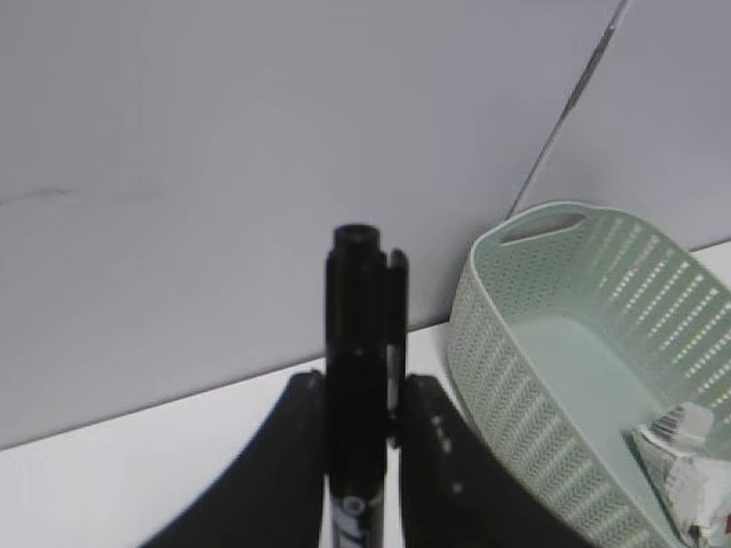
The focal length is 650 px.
| the black pen at pixel [358, 352] distance from viewpoint | 104 millimeters |
| 3D distance between the basket at pixel [522, 352] and the waste paper at pixel [695, 486] | 133 millimeters |
| spatial distance the black pen at pixel [358, 352] to pixel [334, 276] | 13 millimeters |
| the basket at pixel [522, 352] depth from viewpoint | 315 millimeters |
| the waste paper at pixel [695, 486] depth | 360 millimeters |
